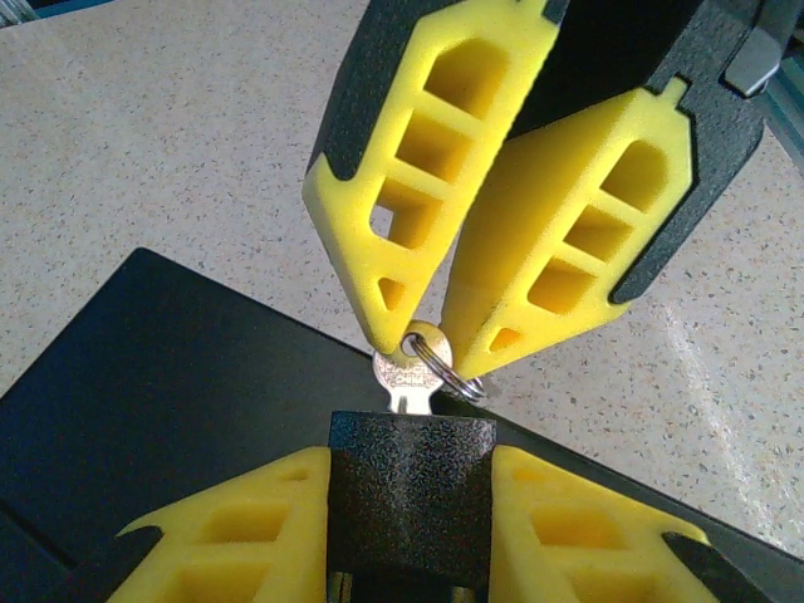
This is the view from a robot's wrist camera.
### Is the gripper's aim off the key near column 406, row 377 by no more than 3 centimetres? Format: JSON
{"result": true}

